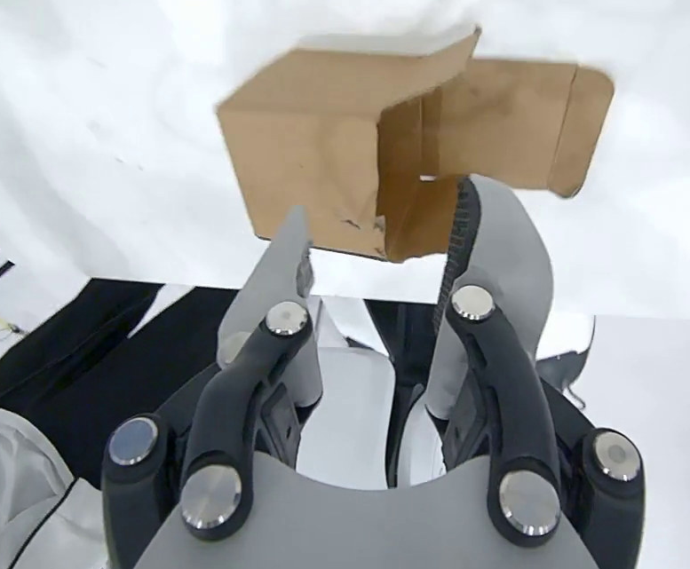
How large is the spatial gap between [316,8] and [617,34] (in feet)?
0.513

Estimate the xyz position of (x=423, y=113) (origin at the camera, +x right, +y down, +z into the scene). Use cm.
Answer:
(4.2, -10.0, 24.3)

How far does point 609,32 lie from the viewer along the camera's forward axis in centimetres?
17.1

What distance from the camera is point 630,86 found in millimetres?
185

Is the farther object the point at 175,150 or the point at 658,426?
the point at 658,426

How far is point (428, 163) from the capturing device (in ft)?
0.878

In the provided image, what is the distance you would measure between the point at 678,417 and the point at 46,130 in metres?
1.778

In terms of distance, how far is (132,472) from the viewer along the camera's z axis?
0.251ft

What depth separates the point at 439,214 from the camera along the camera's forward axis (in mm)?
247

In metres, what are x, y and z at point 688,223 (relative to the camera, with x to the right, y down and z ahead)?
(0.203, -0.032, 0.229)

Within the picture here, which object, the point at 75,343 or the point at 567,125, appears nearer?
the point at 567,125

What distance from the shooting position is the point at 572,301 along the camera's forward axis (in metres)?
0.313

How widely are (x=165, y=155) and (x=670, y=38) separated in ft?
1.150

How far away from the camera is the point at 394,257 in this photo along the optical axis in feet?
0.765

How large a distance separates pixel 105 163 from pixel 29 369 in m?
0.605

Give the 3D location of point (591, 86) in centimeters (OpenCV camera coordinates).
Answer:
(12.3, -9.8, 19.2)

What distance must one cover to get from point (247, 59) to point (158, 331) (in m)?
0.750

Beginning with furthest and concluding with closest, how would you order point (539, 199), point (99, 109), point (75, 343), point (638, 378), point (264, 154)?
point (638, 378) → point (75, 343) → point (99, 109) → point (539, 199) → point (264, 154)

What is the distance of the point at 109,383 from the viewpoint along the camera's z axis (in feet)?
2.733

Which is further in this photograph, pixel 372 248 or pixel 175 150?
pixel 175 150

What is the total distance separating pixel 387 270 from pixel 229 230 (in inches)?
5.78

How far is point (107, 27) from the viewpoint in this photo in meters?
0.269

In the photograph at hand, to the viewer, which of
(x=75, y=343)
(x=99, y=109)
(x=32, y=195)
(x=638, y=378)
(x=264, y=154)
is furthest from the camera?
(x=638, y=378)
